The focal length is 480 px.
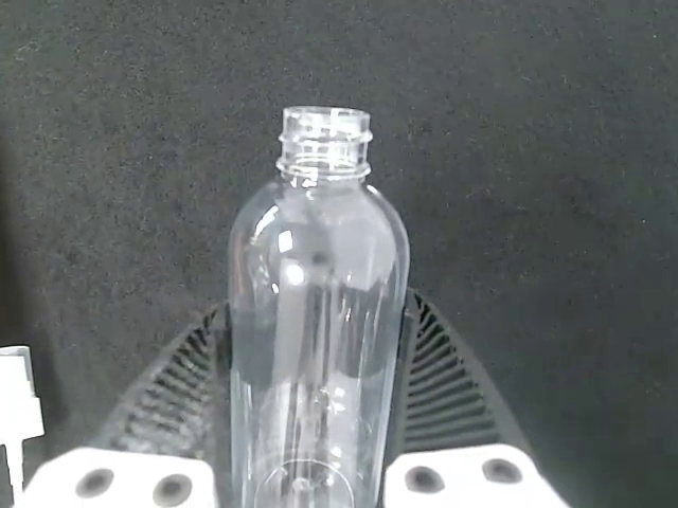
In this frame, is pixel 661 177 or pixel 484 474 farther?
pixel 661 177

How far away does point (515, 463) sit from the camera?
0.253ft

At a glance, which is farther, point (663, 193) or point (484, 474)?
point (663, 193)

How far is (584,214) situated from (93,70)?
253mm

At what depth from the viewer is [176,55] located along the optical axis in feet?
0.814

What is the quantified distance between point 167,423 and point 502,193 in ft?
0.610

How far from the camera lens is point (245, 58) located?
0.807 ft

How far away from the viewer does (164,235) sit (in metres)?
0.233

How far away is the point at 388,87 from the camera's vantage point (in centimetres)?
23.9

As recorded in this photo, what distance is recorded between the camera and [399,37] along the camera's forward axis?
0.243m

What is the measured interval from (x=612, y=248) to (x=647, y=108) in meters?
0.071

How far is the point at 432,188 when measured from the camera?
22.9cm

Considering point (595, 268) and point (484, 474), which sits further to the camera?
point (595, 268)

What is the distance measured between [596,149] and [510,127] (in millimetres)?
41

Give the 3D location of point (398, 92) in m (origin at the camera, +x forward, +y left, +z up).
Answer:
(0.238, -0.032, 0.077)

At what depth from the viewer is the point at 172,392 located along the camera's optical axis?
0.318 ft

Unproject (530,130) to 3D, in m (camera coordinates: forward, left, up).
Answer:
(0.232, -0.094, 0.057)

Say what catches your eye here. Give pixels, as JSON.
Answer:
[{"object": "open bottle", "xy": [318, 266]}]
